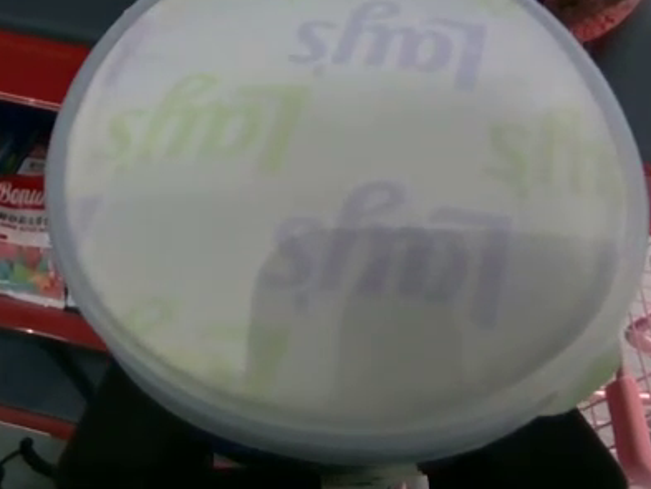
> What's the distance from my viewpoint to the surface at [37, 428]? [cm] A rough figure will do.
96 cm
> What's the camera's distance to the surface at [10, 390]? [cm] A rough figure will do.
93 cm
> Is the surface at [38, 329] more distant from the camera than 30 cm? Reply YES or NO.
YES
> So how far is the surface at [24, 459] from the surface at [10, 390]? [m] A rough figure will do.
0.16 m
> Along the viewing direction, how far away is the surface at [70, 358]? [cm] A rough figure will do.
97 cm
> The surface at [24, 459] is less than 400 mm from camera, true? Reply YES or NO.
NO
